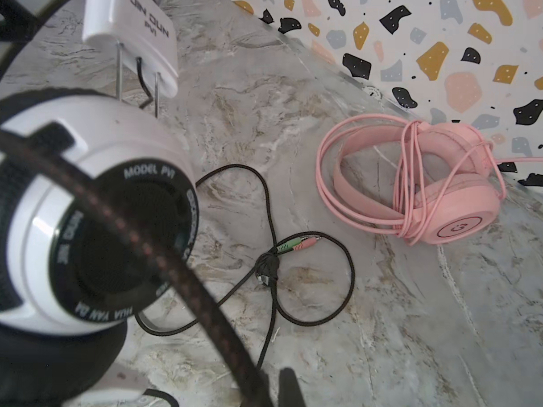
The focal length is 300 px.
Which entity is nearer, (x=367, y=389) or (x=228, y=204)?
(x=367, y=389)

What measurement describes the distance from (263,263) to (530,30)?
1.402ft

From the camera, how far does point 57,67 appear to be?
48.6 cm

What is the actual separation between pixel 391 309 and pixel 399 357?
51mm

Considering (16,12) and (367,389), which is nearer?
(16,12)

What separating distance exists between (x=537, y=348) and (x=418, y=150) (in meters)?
0.272

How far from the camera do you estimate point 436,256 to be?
0.404m

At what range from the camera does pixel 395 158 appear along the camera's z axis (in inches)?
18.60

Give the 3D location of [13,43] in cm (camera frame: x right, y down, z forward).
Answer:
(-16.5, -9.5, 19.6)

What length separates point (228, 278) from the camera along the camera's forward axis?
36.6 cm

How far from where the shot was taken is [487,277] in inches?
15.67

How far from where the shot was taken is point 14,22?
0.621 ft

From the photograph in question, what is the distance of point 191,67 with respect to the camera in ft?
1.684

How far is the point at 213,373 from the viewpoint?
0.319 m

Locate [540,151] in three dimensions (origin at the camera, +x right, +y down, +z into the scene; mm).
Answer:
(407, -72, 452)

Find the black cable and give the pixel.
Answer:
(153,245)

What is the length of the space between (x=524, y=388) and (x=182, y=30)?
70.3cm

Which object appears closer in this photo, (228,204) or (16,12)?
(16,12)
